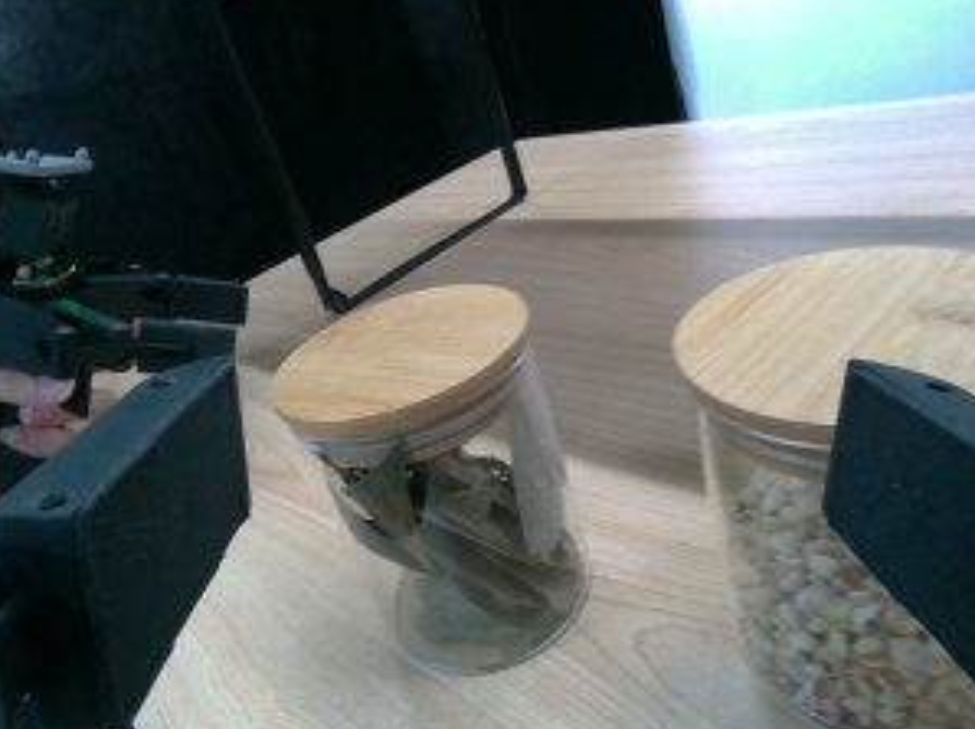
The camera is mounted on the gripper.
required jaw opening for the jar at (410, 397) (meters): 0.05
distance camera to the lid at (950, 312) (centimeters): 13
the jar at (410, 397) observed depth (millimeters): 153
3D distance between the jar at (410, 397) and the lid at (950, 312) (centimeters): 10
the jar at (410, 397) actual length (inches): 4
